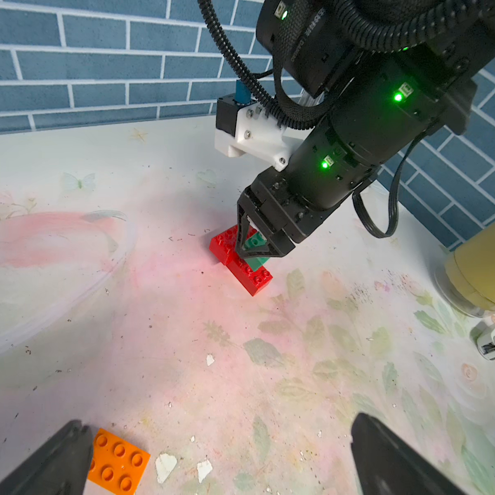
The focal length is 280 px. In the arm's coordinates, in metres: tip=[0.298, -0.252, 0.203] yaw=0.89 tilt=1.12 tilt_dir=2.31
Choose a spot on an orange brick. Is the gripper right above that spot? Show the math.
Orange brick: pixel (116, 467)
Going straight down, the gripper lands at: (159, 457)
Offset right in the image: about -0.035 m
Offset up in the image: about -0.008 m
Image right, in the arm's axes = (cos(yaw), sin(yaw)) = (cos(0.89), sin(0.89)) = (0.629, 0.777)
Image up, in the arm's axes = (-sin(yaw), cos(yaw)) = (-0.777, 0.629)
Move = offset right * image right + offset up * image up = -0.035 * (0.629, 0.777) + (-0.008) * (-0.777, 0.629) = (-0.016, -0.032) m
New position = tip + move = (0.298, -0.252) + (-0.016, -0.032) = (0.282, -0.284) m
Distance to move = sqrt((-0.016)^2 + (-0.032)^2) = 0.036 m
Lined up (within 0.02 m)? 0.036 >= 0.02, so no
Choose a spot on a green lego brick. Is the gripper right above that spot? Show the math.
Green lego brick: pixel (256, 264)
Going straight down, the gripper lands at: (159, 457)
Offset right in the image: about 0.084 m
Offset up in the image: about 0.174 m
Image right, in the arm's axes = (cos(yaw), sin(yaw)) = (cos(0.89), sin(0.89)) = (0.629, 0.777)
Image up, in the arm's axes = (-sin(yaw), cos(yaw)) = (-0.777, 0.629)
Move = offset right * image right + offset up * image up = 0.084 * (0.629, 0.777) + 0.174 * (-0.777, 0.629) = (-0.082, 0.175) m
New position = tip + move = (0.298, -0.252) + (-0.082, 0.175) = (0.216, -0.077) m
Distance to move = sqrt((-0.082)^2 + 0.175^2) = 0.193 m
Lined up (within 0.02 m)? 0.193 >= 0.02, so no
